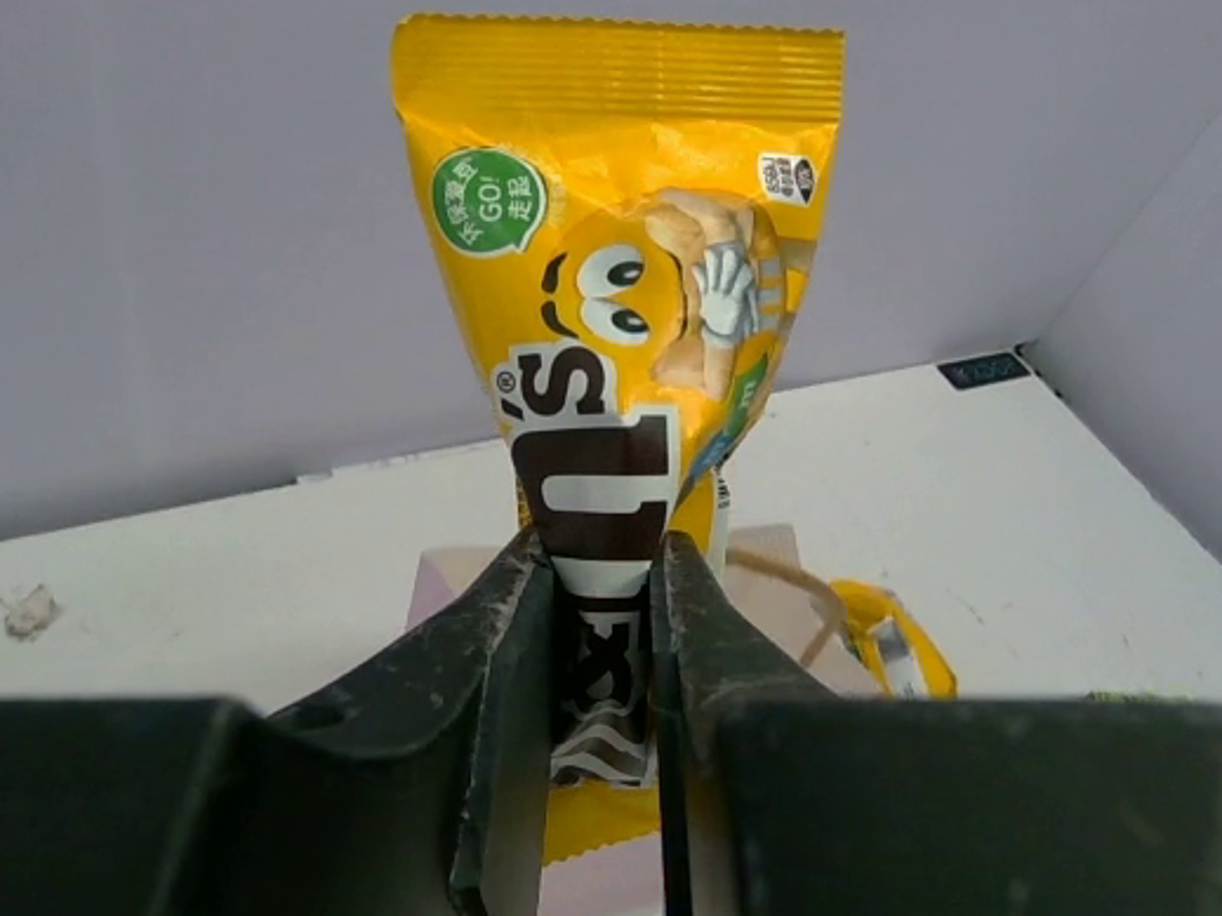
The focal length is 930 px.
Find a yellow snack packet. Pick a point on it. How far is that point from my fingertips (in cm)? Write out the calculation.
Where the fingertips would meet: at (607, 551), depth ≈ 14.9 cm
Yellow snack packet: at (625, 177), depth ≈ 12.2 cm
Ahead = object depth − fingertip depth = 12.2 − 14.9 = -2.7 cm
Right of the fingertips ≈ 0.3 cm
Down from the fingertips ≈ -5.2 cm
Total distance = √(ahead² + right² + down²) = √((-2.7)² + 0.3² + (-5.2)²) = 5.9 cm
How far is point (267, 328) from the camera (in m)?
0.489
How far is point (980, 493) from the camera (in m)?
0.748
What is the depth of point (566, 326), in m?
0.123
